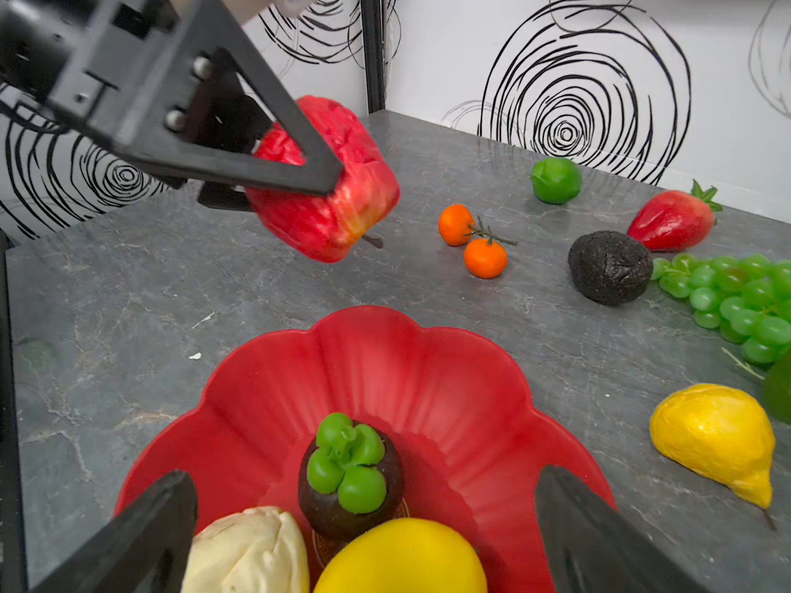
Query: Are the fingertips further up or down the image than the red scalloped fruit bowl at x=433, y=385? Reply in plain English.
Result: In the image, the fingertips appear further down.
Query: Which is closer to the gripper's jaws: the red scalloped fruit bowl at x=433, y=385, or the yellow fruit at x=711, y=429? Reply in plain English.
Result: I'd say the red scalloped fruit bowl.
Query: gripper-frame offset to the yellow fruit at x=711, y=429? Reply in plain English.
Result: Go 19.8 cm to the right, 8.1 cm down and 8.6 cm forward.
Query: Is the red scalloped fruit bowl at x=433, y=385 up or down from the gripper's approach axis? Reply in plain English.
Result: The gripper should go down.
